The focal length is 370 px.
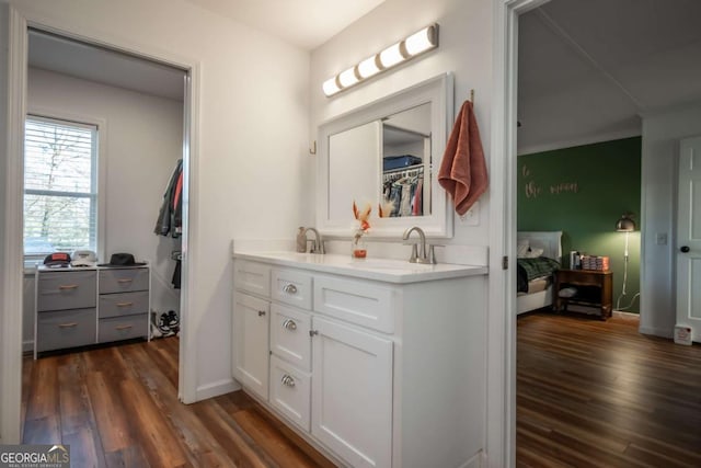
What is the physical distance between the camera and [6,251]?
172cm

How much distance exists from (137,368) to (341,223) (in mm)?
1942

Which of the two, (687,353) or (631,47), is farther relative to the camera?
(687,353)

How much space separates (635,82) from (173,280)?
480 centimetres

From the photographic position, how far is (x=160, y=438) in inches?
72.5

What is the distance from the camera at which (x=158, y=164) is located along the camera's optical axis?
388 cm

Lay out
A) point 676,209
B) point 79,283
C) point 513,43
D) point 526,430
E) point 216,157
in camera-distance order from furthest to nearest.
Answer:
point 676,209 > point 79,283 > point 216,157 > point 526,430 > point 513,43

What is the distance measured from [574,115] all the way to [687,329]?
2502mm

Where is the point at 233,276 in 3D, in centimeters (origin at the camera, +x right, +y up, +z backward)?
(-78, -28, -243)

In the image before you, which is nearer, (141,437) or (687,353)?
(141,437)

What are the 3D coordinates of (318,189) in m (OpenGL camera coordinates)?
(-0.24, 0.33, -2.67)

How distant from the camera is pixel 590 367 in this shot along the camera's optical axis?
2.93 meters

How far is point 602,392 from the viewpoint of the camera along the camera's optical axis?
2.45 m

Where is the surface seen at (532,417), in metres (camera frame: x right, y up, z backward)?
(1.05, -1.06, -2.11)

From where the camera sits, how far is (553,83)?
11.0 ft

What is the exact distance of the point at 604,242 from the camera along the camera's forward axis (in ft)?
16.5

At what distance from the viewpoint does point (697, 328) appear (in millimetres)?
3582

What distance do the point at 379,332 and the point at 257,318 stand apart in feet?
3.32

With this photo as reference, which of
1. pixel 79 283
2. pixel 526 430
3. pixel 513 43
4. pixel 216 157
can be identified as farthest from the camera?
pixel 79 283

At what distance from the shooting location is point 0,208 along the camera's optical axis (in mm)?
1704

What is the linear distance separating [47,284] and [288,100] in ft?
8.39

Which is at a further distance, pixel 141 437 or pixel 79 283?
pixel 79 283

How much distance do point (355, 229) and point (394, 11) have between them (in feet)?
4.23
